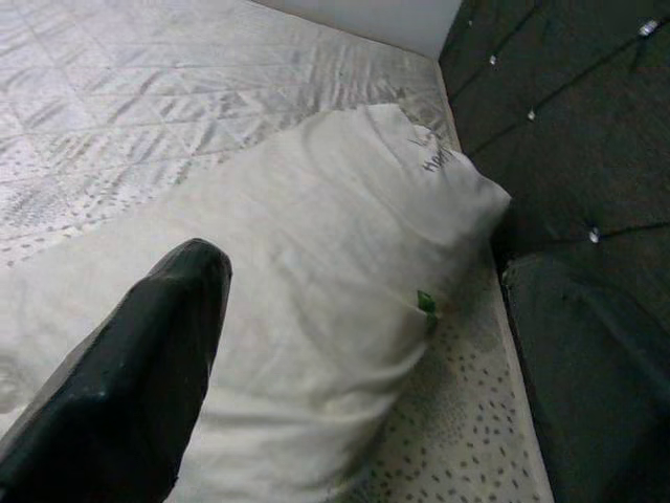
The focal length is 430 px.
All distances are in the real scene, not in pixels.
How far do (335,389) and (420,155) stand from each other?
1.125 feet

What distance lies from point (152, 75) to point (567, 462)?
90.1 cm

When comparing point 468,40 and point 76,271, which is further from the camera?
point 468,40

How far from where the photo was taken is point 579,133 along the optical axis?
21.70 inches

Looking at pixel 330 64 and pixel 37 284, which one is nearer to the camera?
pixel 37 284

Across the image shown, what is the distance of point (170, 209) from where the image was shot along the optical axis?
1.327 ft

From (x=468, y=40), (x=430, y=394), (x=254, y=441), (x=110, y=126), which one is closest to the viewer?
(x=254, y=441)

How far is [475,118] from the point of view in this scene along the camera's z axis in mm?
880

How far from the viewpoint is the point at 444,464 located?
0.439 m

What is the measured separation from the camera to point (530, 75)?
0.705 meters

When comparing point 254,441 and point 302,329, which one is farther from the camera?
point 302,329

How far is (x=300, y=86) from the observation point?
0.937 m

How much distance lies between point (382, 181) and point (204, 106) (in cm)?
46.0

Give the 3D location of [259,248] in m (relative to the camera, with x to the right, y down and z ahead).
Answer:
(-0.068, 0.000, 0.369)

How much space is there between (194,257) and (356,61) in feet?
3.731

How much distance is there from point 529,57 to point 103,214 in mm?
710

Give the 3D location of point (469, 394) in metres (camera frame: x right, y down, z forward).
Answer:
(0.156, 0.171, 0.502)

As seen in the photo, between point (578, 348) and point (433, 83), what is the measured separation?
117.3 centimetres

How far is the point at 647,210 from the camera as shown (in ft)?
1.392

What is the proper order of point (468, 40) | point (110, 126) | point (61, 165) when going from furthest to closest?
point (468, 40) → point (110, 126) → point (61, 165)

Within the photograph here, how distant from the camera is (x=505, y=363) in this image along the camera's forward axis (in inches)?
21.57

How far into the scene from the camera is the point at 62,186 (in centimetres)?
55.8

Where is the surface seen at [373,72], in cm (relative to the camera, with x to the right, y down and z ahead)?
(9.2, -45.0, 108.3)
